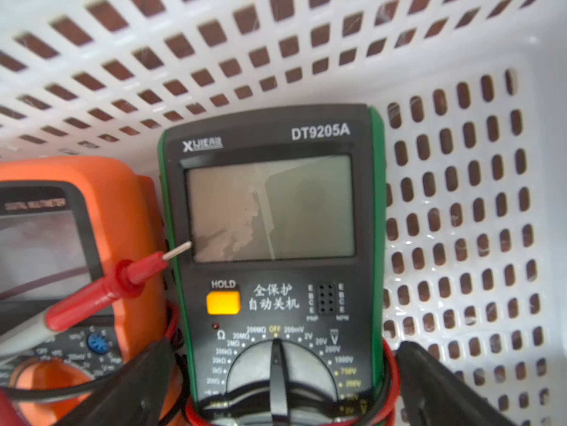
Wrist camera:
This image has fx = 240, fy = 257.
A string stretched from the spot at pixel x=474, y=132 to the spot at pixel x=263, y=277 would measure 10.8 cm.
From the spot at pixel x=386, y=16 to the spot at pixel x=4, y=309 it is 16.7 cm.
Between the spot at pixel x=256, y=116 and the spot at pixel x=474, y=132, the one more in the foreground is the spot at pixel x=256, y=116.
Relative to the camera, the spot at pixel x=459, y=51 sits at a depth of 9.9 cm.
The range from the camera to the spot at pixel x=386, y=16 is 7.9 cm.
The spot at pixel x=4, y=309 sits 8.8 cm from the camera.
The range from the camera to the spot at pixel x=263, y=277 is 8.9 cm.
